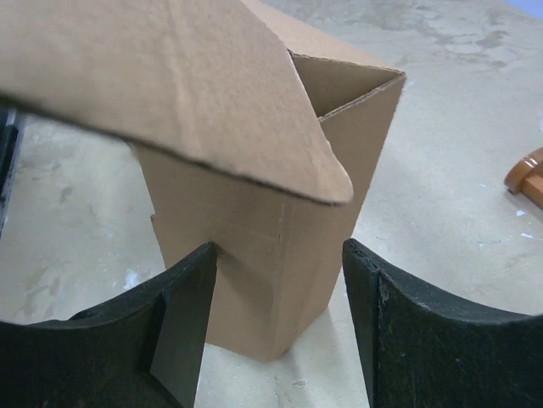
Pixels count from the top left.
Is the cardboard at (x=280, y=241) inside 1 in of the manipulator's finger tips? Yes
